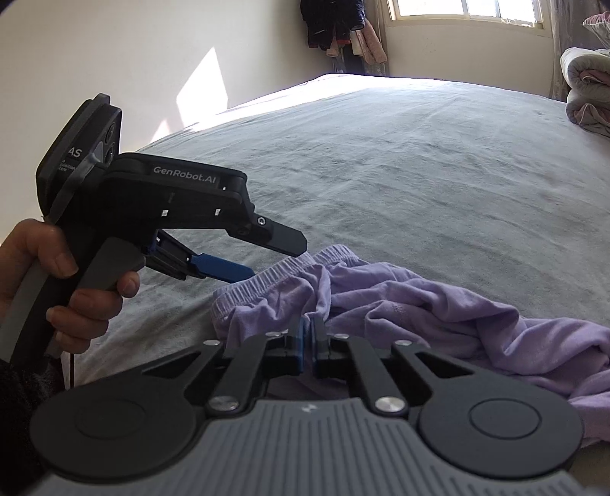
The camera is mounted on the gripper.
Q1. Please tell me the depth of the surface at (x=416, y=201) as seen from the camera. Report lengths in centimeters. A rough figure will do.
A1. Estimated at 31 centimeters.

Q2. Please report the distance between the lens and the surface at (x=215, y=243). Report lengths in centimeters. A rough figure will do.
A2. 32 centimeters or so.

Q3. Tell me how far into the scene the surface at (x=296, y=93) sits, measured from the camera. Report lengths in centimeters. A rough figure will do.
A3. 120 centimeters or so.

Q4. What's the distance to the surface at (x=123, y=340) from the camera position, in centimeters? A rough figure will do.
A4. Depth: 22 centimeters.

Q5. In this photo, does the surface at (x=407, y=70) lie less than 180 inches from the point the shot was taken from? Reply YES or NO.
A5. YES

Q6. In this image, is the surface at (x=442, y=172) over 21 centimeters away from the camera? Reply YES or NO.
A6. YES

